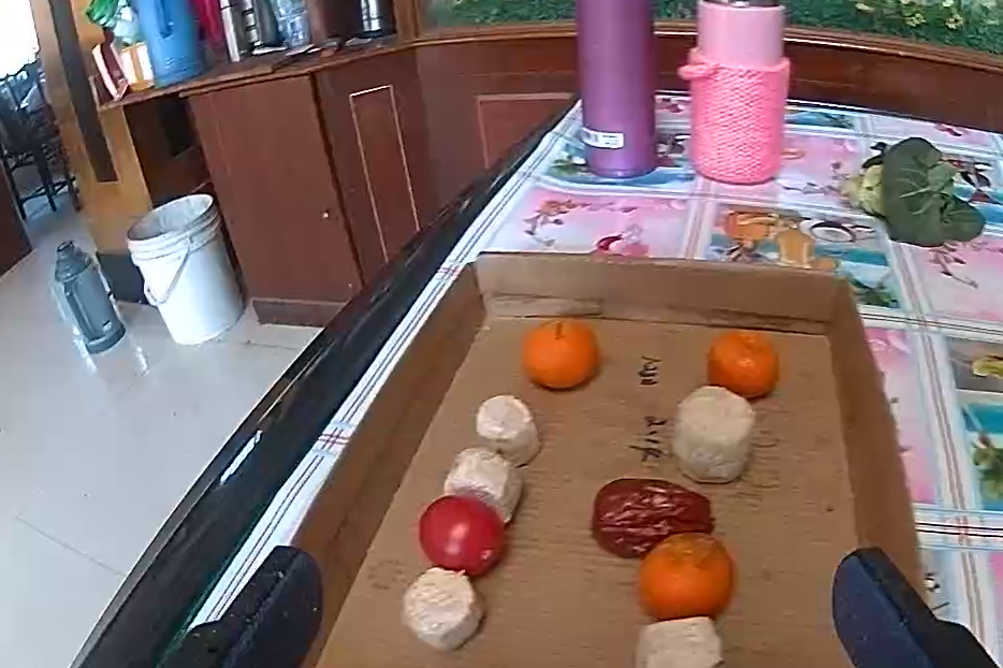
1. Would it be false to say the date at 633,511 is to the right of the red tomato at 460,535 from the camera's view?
no
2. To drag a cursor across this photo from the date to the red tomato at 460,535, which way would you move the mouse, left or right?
left
